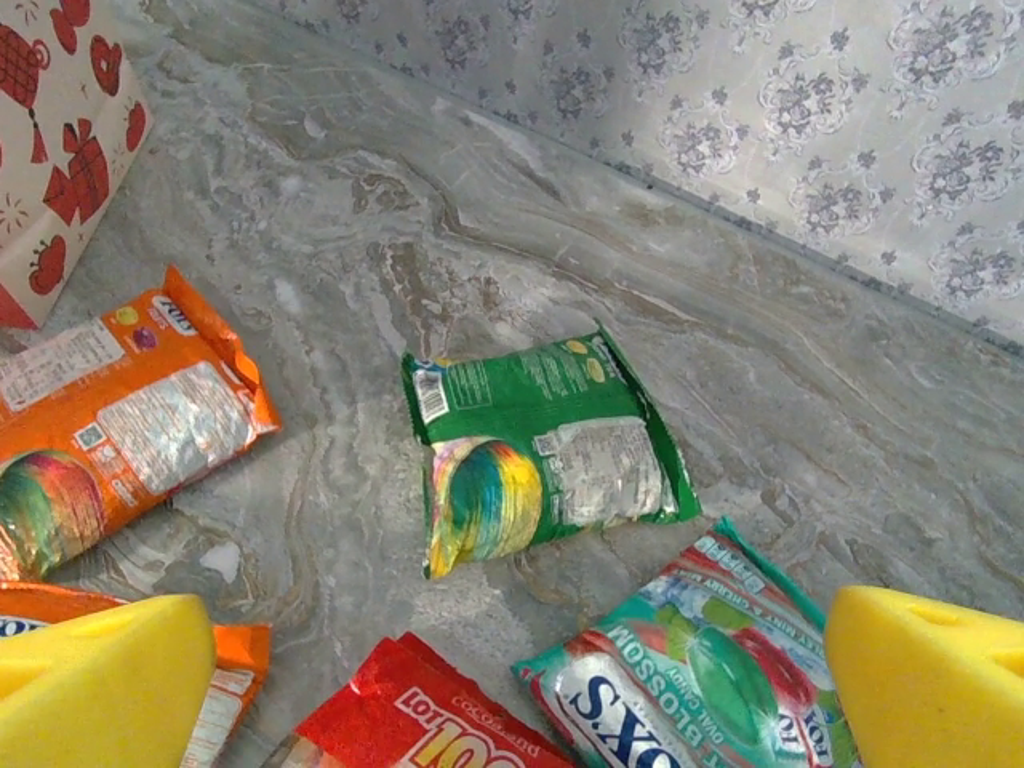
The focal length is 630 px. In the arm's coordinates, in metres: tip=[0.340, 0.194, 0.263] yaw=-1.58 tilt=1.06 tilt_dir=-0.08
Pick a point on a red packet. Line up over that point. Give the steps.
Red packet: pixel (416, 720)
Where the gripper would land: (465, 747)
Gap right in the image ≈ -0.020 m
Gap up in the image ≈ 0.010 m
Image right, in the arm's axes = (cos(yaw), sin(yaw)) = (cos(-1.58), sin(-1.58)) = (-0.009, -1.000)
Image up, in the arm's axes = (-sin(yaw), cos(yaw)) = (1.000, -0.009)
Move = gap right × image right + gap up × image up = -0.020 × (-0.009, -1.000) + 0.010 × (1.000, -0.009) = (0.010, 0.020) m
New position = tip + move = (0.340, 0.194) + (0.010, 0.020) = (0.350, 0.214) m
Distance to move = √(0.010² + 0.020²) = 0.022 m
Lined up to begin with (within 0.02 m)? 0.022 ≥ 0.02, so no
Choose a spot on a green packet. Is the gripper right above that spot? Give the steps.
Green packet: pixel (544, 456)
Where the gripper would land: (465, 747)
Gap right in the image ≈ 0.038 m
Gap up in the image ≈ 0.133 m
Image right, in the arm's axes = (cos(yaw), sin(yaw)) = (cos(-1.58), sin(-1.58)) = (-0.009, -1.000)
Image up, in the arm's axes = (-sin(yaw), cos(yaw)) = (1.000, -0.009)
Move = gap right × image right + gap up × image up = 0.038 × (-0.009, -1.000) + 0.133 × (1.000, -0.009) = (0.133, -0.039) m
New position = tip + move = (0.340, 0.194) + (0.133, -0.039) = (0.473, 0.155) m
Distance to move = √(0.133² + (-0.039)²) = 0.139 m
Lined up (within 0.02 m)? 0.139 ≥ 0.02, so no
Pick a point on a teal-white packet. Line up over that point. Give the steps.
Teal-white packet: pixel (706, 674)
Where the gripper would land: (465, 747)
Gap right in the image ≈ 0.111 m
Gap up in the image ≈ 0.030 m
Image right, in the arm's axes = (cos(yaw), sin(yaw)) = (cos(-1.58), sin(-1.58)) = (-0.009, -1.000)
Image up, in the arm's axes = (-sin(yaw), cos(yaw)) = (1.000, -0.009)
Move = gap right × image right + gap up × image up = 0.111 × (-0.009, -1.000) + 0.030 × (1.000, -0.009) = (0.029, -0.111) m
New position = tip + move = (0.340, 0.194) + (0.029, -0.111) = (0.369, 0.083) m
Distance to move = √(0.029² + (-0.111)²) = 0.115 m
Lined up to begin with (within 0.02 m)? 0.115 ≥ 0.02, so no
